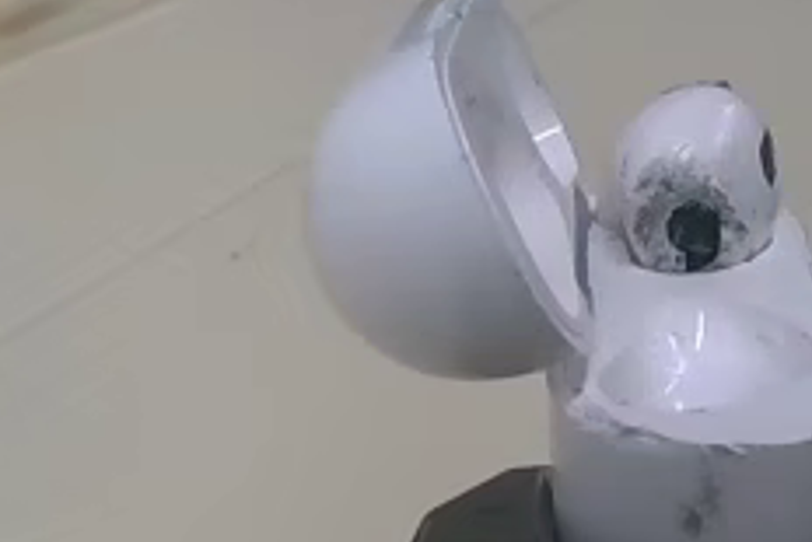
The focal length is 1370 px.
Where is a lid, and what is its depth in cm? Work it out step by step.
Location: (442, 187)
Edge pixels: (391, 46), (501, 375)
Span in the image = √((501 − 391)² + (375 − 46)²) = 347 px
True span ≈ 2.1 cm
Depth = focal length × true span / span in the image = 1370 × 2.1 / 347 = 8.3 cm
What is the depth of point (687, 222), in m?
0.086
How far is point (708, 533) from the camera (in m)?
0.079
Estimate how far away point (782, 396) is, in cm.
7.9
